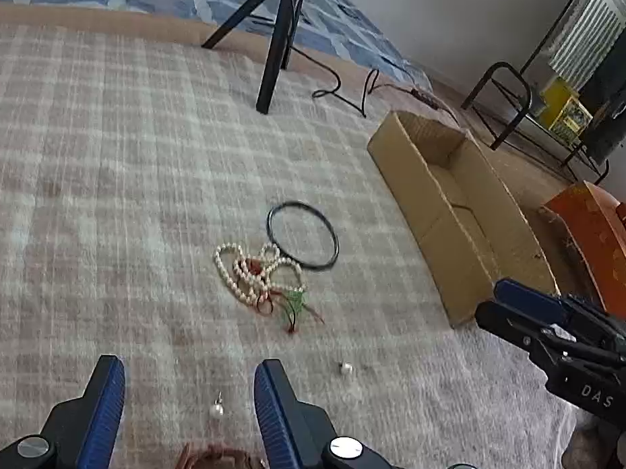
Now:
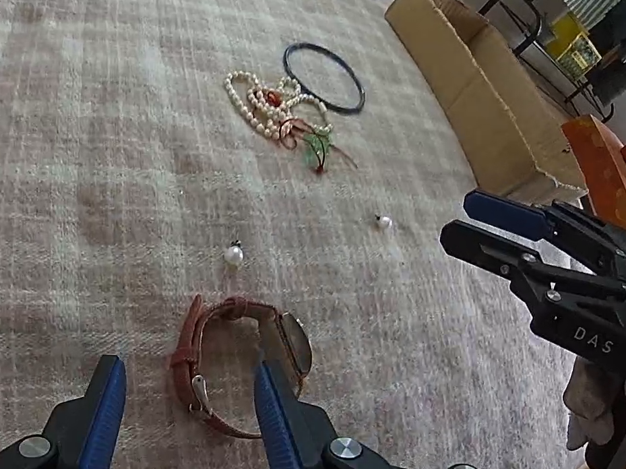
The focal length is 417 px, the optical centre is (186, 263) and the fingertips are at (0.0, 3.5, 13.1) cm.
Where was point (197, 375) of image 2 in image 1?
out of view
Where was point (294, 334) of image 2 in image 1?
out of view
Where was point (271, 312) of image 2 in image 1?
[243, 455]
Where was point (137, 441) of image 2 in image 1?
out of view
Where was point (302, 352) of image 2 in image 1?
out of view
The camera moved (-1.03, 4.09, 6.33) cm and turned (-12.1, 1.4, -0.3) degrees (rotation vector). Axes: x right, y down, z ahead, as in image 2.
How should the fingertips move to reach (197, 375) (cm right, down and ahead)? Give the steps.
Match in image 1: out of view, so can't triangulate
Estimated depth ≈ 16.0 cm
Right of the camera = (x - centre x) × depth / focal length = (197 - 186) × 16.0 / 417 = 0.4 cm
Down from the camera = (y - centre y) × depth / focal length = (375 - 263) × 16.0 / 417 = 4.3 cm
From the fingertips = (right, down, depth) - fingertips = (0.4, 4.3, 16.0) - (0.0, 3.5, 13.1) = (0.4, 0.8, 2.9) cm
Between the fingers? no
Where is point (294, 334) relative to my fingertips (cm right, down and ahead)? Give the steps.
Match in image 1: out of view, so can't triangulate
Estimated depth ≈ 17.5 cm
Right of the camera ≈ 4.7 cm
Down from the camera ≈ 3.1 cm
From the fingertips = (right, down, depth) - fingertips = (4.7, 3.1, 17.5) - (0.0, 3.5, 13.1) = (4.7, -0.4, 4.4) cm
Between the fingers? no
